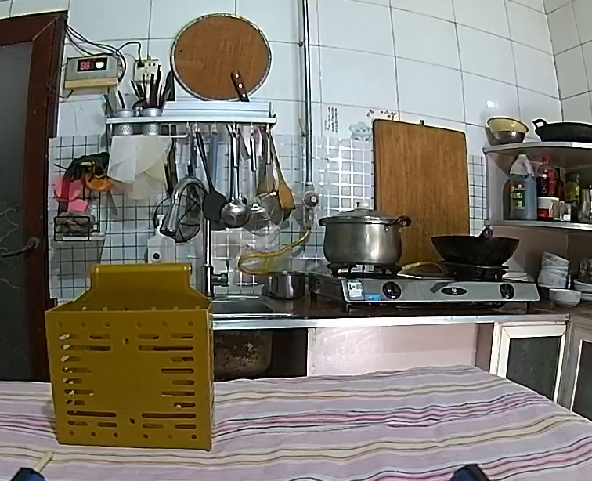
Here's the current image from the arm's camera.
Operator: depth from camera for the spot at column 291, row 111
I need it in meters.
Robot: 1.807 m.
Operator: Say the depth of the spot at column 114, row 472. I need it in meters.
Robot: 0.334 m.
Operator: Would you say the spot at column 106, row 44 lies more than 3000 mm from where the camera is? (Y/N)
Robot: N.
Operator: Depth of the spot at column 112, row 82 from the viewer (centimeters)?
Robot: 162.1 cm.
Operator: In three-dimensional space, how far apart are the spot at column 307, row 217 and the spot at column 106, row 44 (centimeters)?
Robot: 101.7 cm.
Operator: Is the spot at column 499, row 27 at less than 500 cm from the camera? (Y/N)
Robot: Y.
